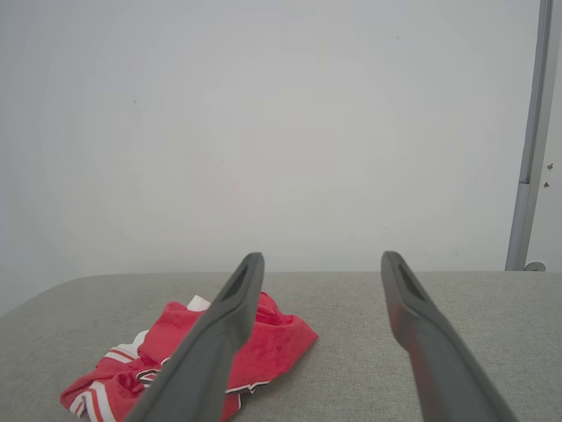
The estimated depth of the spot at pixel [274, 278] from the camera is 51.9 centimetres.
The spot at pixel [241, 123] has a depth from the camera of 61.5 centimetres.
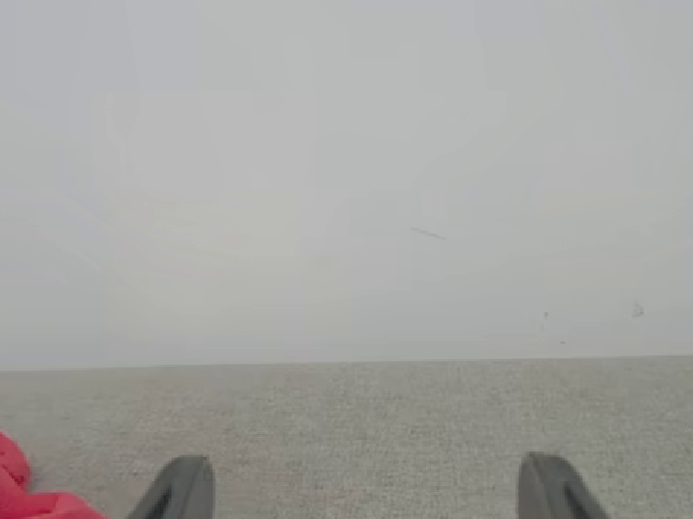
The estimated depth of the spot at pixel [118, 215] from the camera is 54.6 centimetres.
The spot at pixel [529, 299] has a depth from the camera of 55.5 centimetres.
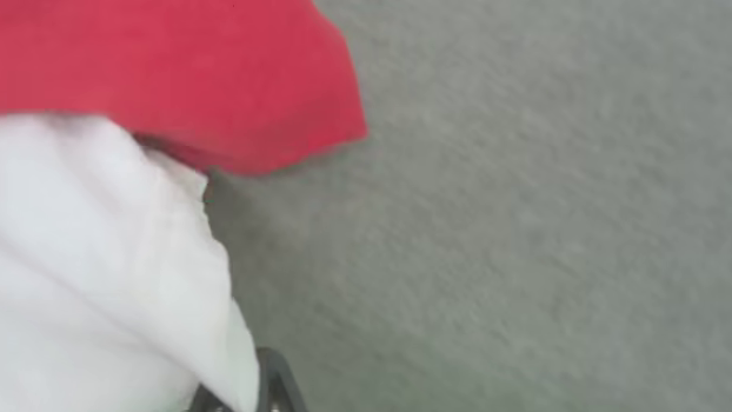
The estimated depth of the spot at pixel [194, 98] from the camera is 13.9 centimetres.
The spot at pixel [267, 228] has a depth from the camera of 18.3 centimetres.
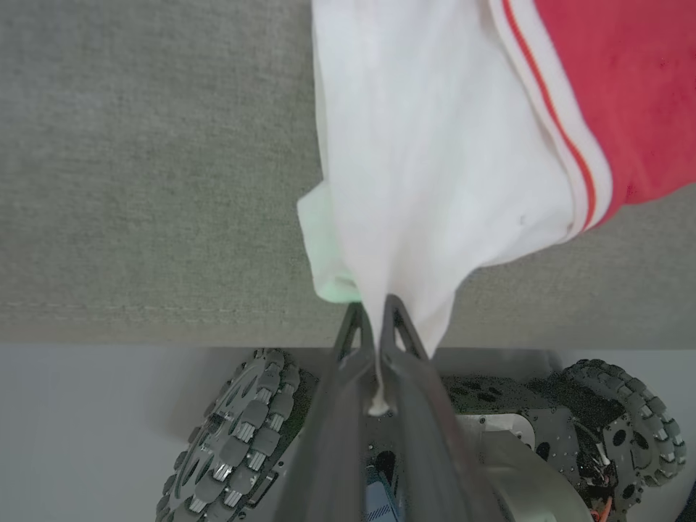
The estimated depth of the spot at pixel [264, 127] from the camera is 11.8 centimetres.
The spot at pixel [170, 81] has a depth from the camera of 10.8 centimetres.
